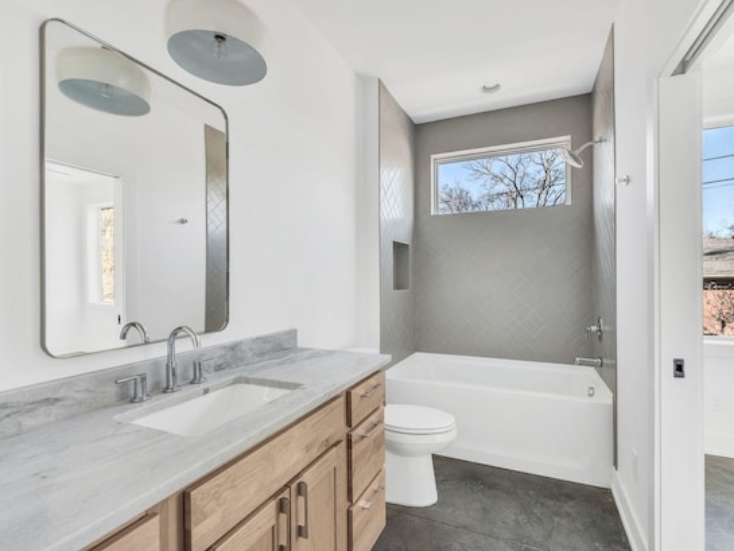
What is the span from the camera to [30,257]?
40.7 inches

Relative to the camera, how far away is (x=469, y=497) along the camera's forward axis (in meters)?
2.10

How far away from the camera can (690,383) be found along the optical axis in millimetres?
1341

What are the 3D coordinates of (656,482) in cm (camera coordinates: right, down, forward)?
(113, 81, 137)

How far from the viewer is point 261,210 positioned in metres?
1.85

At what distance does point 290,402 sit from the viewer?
115cm

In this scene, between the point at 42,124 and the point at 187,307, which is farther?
the point at 187,307

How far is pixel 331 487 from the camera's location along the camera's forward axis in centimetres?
129

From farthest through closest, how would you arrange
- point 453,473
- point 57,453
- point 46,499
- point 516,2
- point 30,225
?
point 453,473
point 516,2
point 30,225
point 57,453
point 46,499

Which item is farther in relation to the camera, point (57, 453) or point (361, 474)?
point (361, 474)

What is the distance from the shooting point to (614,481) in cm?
207

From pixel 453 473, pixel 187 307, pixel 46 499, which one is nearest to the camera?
pixel 46 499

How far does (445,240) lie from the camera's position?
3.52m

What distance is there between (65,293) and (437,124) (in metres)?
3.29

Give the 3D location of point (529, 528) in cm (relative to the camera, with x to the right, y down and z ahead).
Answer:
(83, 129, 182)

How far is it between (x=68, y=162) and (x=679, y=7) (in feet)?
6.60

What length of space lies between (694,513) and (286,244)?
2.11 m

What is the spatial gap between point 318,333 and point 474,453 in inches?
54.7

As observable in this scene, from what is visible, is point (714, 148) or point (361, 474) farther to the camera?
point (714, 148)

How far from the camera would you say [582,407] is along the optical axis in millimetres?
2252

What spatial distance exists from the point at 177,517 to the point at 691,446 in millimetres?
1728

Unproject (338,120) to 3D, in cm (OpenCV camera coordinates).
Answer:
(-19, -108, 259)

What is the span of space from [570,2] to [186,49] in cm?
202
